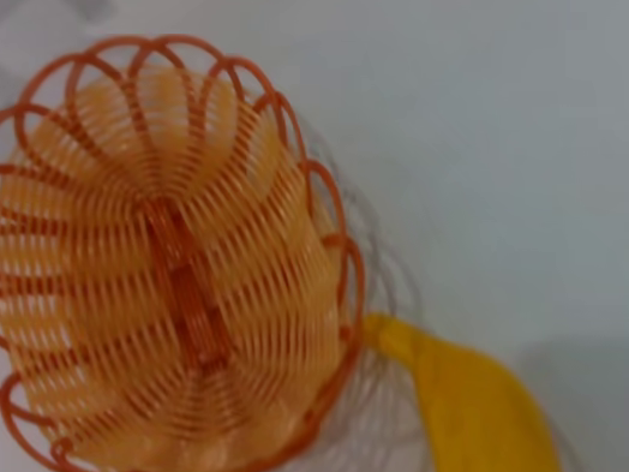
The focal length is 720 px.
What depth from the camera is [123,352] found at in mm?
256

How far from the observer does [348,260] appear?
10.67 inches

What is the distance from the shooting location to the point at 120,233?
0.28 m

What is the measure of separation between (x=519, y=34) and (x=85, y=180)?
19.1 centimetres

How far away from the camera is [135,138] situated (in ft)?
0.97

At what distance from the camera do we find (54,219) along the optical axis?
0.914 ft

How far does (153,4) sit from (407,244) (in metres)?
0.19

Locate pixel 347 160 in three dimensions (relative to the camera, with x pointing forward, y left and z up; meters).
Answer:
(0.296, -0.013, 0.031)

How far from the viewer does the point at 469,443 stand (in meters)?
0.20

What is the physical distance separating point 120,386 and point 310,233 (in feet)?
0.27

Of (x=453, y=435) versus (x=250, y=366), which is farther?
(x=250, y=366)

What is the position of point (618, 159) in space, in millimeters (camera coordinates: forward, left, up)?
(273, -114, 29)

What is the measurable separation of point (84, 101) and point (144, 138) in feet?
0.09

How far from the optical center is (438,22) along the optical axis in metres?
0.33

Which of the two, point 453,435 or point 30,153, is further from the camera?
point 30,153

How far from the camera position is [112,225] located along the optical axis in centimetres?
28.5

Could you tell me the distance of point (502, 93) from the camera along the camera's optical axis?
299 mm

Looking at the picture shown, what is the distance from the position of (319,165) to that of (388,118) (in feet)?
0.12

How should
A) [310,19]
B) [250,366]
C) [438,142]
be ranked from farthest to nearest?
[310,19] > [438,142] > [250,366]

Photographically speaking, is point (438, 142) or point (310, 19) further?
point (310, 19)

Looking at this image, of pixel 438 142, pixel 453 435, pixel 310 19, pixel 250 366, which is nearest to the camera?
pixel 453 435

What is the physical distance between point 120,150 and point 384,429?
0.498 feet

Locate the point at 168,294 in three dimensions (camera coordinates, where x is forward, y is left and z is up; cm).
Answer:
(27.0, 5.4, -2.2)
